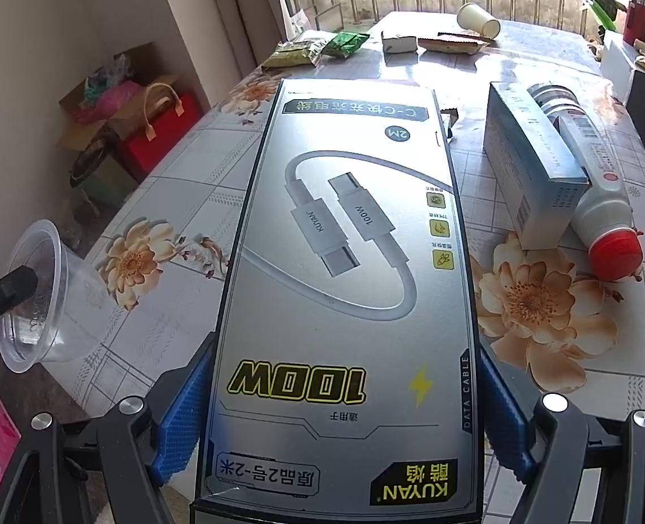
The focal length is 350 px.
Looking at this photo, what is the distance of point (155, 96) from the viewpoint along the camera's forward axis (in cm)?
98.7

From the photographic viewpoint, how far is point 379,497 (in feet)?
0.229

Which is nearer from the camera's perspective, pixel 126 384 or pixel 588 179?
pixel 588 179

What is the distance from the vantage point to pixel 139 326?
0.850 feet

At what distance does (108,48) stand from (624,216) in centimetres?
174.0

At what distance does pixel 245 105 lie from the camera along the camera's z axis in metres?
0.448

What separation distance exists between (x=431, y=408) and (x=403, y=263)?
4.5 centimetres

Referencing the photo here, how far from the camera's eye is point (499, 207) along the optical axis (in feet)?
0.825

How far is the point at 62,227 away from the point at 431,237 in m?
1.642

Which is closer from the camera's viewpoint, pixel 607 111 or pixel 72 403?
pixel 72 403

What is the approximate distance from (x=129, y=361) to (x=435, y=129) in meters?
0.268

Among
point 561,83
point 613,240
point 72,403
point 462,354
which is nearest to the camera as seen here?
point 462,354

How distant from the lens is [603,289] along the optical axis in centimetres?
18.6

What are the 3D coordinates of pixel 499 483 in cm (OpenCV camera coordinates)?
(9.4, 12.3, 14.3)

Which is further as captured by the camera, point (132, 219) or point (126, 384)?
point (132, 219)

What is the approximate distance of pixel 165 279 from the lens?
283 mm

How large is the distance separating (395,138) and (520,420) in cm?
11.3

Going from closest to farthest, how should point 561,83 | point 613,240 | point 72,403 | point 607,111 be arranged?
point 613,240 < point 72,403 < point 607,111 < point 561,83

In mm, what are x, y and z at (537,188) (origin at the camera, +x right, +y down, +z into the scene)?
(136, -46, 186)

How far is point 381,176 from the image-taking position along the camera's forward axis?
122 millimetres

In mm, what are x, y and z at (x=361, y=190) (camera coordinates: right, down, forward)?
(14, -25, 119)

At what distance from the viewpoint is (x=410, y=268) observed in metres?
0.104

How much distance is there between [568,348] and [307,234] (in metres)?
0.183
